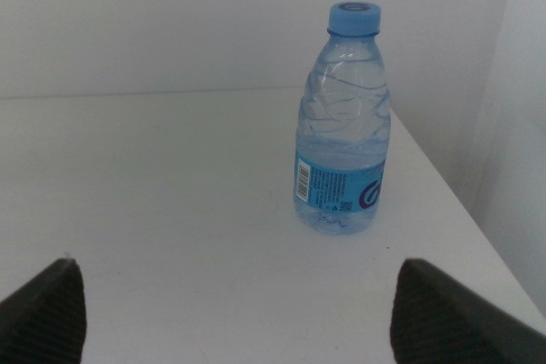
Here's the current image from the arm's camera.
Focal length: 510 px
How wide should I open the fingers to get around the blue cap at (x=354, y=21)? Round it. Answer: 3 centimetres
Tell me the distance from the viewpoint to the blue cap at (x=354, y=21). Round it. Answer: 31 centimetres
